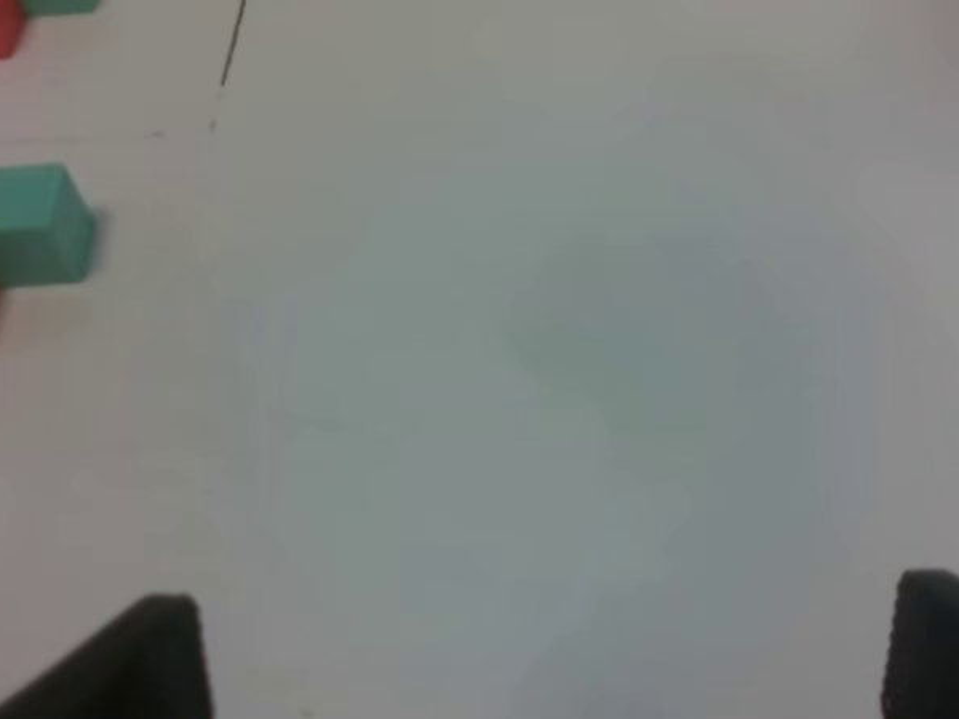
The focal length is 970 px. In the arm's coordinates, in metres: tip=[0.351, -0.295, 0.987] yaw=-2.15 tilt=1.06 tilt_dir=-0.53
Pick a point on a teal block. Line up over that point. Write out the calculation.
Teal block: pixel (39, 224)
Spot straight below the gripper: below the picture
Offset right in the picture ≈ -0.216 m
Offset up in the picture ≈ 0.281 m
Picture right, in the arm's axes = (cos(yaw), sin(yaw)) = (cos(-2.15), sin(-2.15)) = (-0.547, -0.837)
Picture up, in the arm's axes = (-sin(yaw), cos(yaw)) = (0.837, -0.547)
Move = offset right × picture right + offset up × picture up = -0.216 × (-0.547, -0.837) + 0.281 × (0.837, -0.547) = (0.353, 0.027) m
Target = tip + move = (0.351, -0.295) + (0.353, 0.027) = (0.704, -0.268) m
Length of the move = √(0.353² + 0.027²) = 0.354 m
Lined up before the move (within 0.02 m)? 0.354 ≥ 0.02, so no
